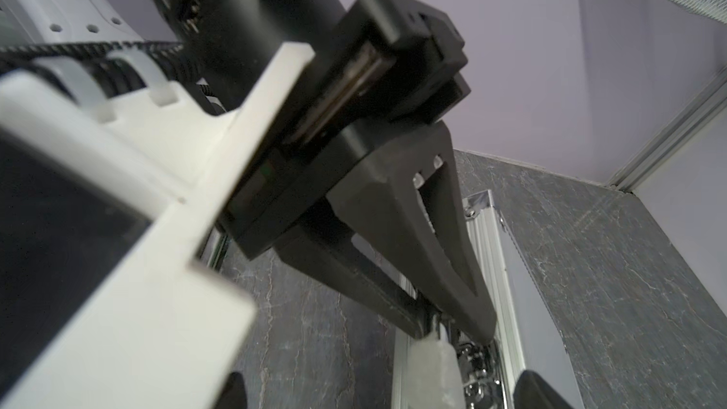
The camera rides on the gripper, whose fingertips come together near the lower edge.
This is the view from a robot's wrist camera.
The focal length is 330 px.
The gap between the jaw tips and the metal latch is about 0.042 m.
